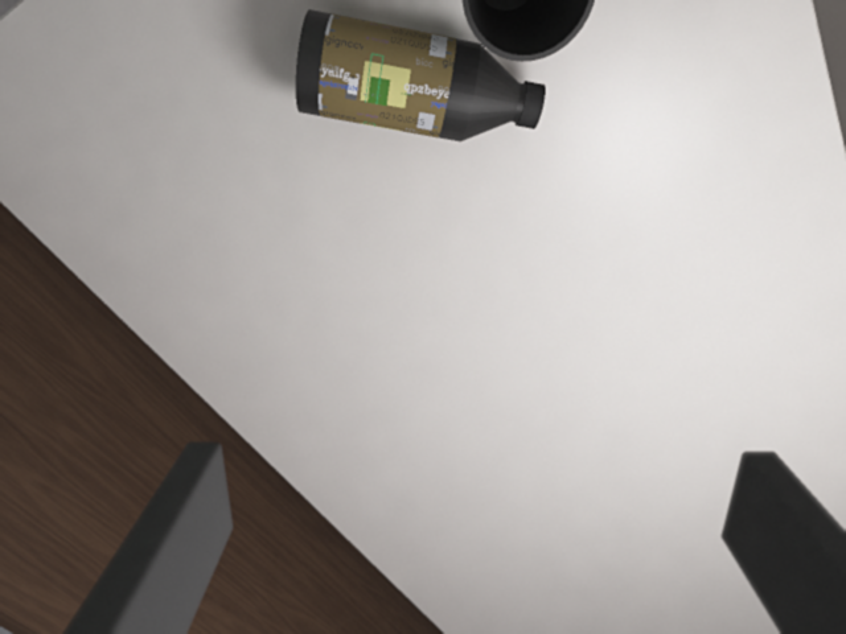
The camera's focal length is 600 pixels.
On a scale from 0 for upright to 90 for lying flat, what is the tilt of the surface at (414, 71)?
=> About 66°.
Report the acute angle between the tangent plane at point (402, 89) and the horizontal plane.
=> About 3°.
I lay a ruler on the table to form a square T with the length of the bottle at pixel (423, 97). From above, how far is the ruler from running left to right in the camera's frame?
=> About 81°.
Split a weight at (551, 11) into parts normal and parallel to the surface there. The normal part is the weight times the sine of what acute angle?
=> About 5°.
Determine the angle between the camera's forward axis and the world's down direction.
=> About 33°.
